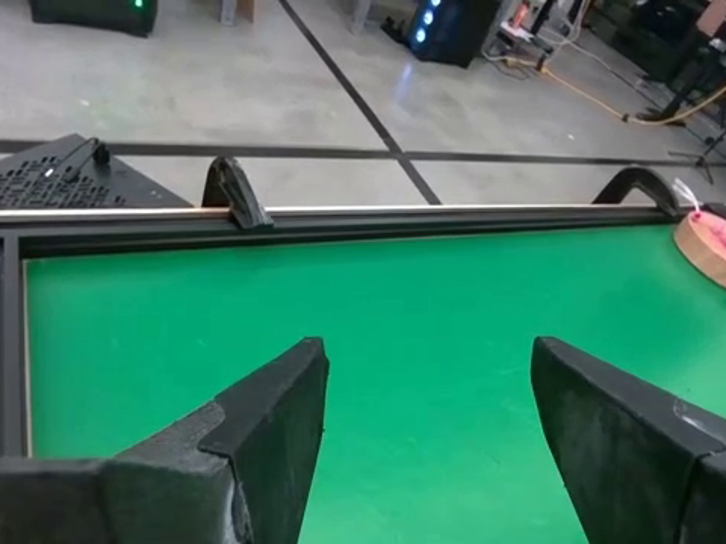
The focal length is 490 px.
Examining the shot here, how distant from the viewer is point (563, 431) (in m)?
0.089

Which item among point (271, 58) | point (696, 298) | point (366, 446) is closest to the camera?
point (366, 446)

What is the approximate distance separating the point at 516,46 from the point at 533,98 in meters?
0.235

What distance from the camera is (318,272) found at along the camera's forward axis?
32.9 centimetres

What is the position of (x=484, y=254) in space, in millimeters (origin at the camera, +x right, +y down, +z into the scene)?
(105, -15, 416)

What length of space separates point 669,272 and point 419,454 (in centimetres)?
40.8

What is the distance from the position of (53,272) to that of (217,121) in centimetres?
101.1

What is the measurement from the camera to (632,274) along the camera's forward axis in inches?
19.13

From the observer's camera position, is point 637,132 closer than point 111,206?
No

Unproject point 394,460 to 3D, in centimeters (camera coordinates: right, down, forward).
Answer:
(1.7, 9.8, 25.5)

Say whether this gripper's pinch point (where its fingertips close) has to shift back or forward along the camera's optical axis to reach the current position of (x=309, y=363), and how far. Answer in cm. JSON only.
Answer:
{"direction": "back", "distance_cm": 1.8}

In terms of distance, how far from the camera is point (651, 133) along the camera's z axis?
244.3cm

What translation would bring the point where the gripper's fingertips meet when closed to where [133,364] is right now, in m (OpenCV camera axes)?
(-0.124, 0.025, 0.129)

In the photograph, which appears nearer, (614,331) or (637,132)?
(614,331)

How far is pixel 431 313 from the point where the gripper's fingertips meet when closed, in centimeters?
23.7

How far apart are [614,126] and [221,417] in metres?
2.649

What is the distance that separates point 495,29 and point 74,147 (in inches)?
68.59

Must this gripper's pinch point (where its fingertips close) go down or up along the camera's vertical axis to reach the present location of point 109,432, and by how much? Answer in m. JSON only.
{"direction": "down", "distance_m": 0.049}

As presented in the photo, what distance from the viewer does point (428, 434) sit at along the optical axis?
0.274m

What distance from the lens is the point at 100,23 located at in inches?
48.09

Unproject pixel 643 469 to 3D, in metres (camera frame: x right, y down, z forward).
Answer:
(0.039, 0.027, 0.065)

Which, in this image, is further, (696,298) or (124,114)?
(124,114)

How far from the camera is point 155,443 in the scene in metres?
0.063

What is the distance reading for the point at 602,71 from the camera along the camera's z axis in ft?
8.691

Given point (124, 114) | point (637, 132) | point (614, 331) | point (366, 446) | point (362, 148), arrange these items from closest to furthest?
point (366, 446), point (614, 331), point (124, 114), point (362, 148), point (637, 132)

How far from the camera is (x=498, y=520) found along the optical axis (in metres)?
0.251

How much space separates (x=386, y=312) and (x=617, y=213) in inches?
14.17
